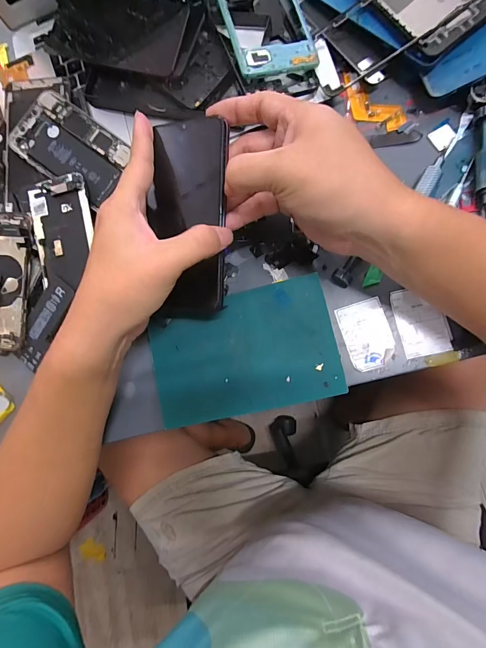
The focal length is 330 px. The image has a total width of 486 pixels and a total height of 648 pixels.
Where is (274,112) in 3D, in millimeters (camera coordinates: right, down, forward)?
(23, -153, 241)

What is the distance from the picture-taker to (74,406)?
0.857 ft

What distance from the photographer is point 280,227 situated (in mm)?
317

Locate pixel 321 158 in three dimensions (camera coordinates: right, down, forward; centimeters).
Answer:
(4.9, -10.3, 20.8)

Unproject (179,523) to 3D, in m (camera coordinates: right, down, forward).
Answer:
(-0.096, 0.298, 0.499)

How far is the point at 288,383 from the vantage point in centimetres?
28.8

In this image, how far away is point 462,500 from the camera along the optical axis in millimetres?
455

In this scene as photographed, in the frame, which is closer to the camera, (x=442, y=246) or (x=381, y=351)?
(x=442, y=246)

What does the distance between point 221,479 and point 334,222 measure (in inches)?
18.34

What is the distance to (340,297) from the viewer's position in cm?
30.5

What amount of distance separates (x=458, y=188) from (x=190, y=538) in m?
0.549

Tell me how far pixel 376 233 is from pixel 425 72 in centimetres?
20.1

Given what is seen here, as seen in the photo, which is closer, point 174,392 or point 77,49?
point 174,392

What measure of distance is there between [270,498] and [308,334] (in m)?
0.376

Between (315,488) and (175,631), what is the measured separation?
0.332 meters

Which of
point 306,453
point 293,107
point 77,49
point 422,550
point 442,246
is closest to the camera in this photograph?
point 442,246

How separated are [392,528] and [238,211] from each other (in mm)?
341

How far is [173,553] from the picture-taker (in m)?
0.493

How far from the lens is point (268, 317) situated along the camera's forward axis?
11.68 inches

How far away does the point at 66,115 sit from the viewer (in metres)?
0.347

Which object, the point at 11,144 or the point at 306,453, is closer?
the point at 11,144

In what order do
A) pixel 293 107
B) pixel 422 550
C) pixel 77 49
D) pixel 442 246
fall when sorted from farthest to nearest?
pixel 77 49
pixel 422 550
pixel 293 107
pixel 442 246

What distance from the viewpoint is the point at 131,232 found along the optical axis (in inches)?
9.28
